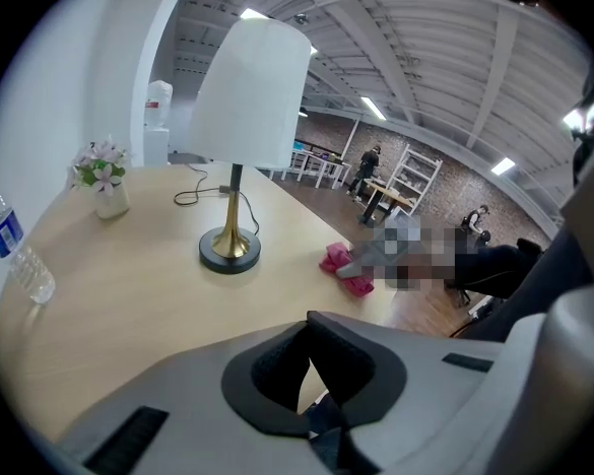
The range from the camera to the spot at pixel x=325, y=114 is 15.4 ft.
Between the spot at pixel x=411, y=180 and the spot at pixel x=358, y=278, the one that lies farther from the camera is the spot at pixel x=411, y=180.
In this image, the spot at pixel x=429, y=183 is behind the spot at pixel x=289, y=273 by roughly 9.2 ft.
